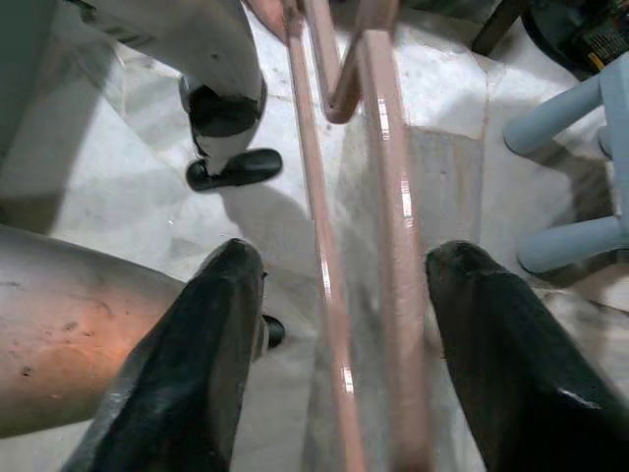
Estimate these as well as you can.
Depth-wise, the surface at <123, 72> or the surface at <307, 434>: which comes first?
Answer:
The surface at <307, 434>.
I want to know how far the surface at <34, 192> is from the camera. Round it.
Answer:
Approx. 76 cm.
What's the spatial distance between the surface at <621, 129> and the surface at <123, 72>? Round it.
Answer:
Approx. 90 cm.
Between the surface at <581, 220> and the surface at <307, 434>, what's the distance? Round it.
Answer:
Approx. 71 cm.
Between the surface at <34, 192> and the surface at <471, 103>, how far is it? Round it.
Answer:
Approx. 90 cm.
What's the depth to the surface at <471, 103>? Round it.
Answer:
Approx. 84 cm.
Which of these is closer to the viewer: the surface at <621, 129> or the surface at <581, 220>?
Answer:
The surface at <621, 129>.
